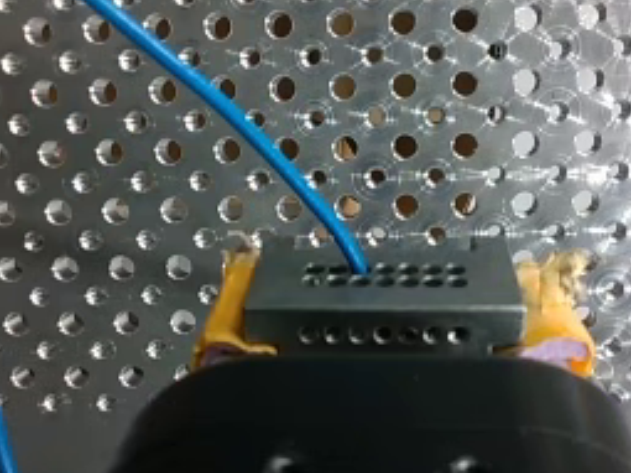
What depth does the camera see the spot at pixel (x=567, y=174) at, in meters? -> Its depth is about 0.256m.
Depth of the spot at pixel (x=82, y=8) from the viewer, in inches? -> Roughly 10.3in.
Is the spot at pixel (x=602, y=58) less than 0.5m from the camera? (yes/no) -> Yes.
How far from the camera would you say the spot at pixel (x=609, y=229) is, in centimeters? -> Around 25.7cm.
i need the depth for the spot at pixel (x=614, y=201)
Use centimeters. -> About 25.5cm from the camera.
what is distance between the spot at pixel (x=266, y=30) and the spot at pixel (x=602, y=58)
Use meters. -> I'd say 0.116m.
